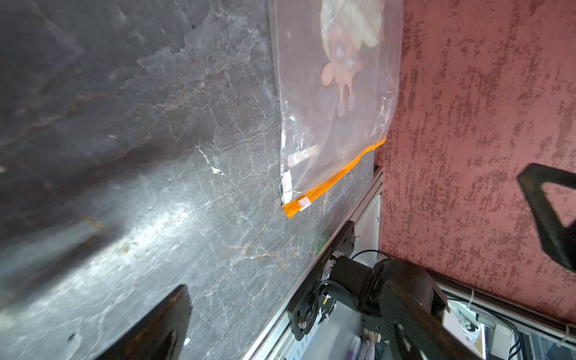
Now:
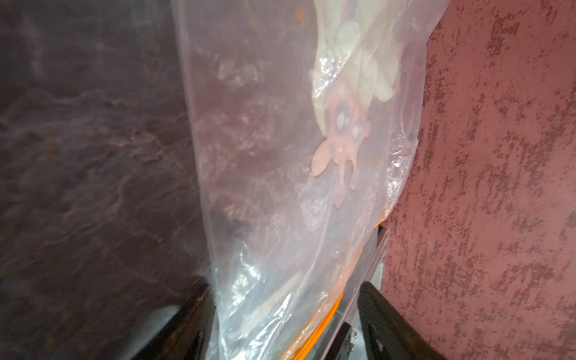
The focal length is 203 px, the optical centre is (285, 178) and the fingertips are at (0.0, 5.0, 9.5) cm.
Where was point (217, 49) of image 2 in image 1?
out of view
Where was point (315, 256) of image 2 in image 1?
[325, 139]
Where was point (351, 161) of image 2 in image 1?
[347, 86]
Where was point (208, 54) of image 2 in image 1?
out of view
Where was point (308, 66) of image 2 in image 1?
[317, 8]
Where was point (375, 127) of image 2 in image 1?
[364, 66]
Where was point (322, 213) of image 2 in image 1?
[328, 117]
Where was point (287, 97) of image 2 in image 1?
[306, 26]
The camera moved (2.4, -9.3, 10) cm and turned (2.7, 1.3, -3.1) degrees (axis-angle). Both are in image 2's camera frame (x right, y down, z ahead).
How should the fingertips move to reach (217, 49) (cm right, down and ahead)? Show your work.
Same point in image 1: out of view, so can't triangulate
Depth ≈ 8.0 cm
Right of the camera ≈ -2.7 cm
Down from the camera ≈ -4.8 cm
Offset = (right, down, depth) − fingertips = (-2.7, -4.8, 8.0) − (0.0, 5.0, 9.5) = (-2.7, -9.8, -1.5) cm
Would the fingertips close on that exact spot? no
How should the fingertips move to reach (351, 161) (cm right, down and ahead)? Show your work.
Same point in image 1: (347, 86)
Lens distortion: small, but non-square pixels can throw off triangulation
Depth ≈ 20.3 cm
Right of the camera = (x − centre x) × depth ÷ focal length = (351 − 285) × 20.3 ÷ 203 = 6.6 cm
Down from the camera = (y − centre y) × depth ÷ focal length = (161 − 178) × 20.3 ÷ 203 = -1.7 cm
Offset = (right, down, depth) − fingertips = (6.6, -1.7, 20.3) − (0.0, 5.0, 9.5) = (6.6, -6.7, 10.8) cm
Would the fingertips close on that exact spot? no
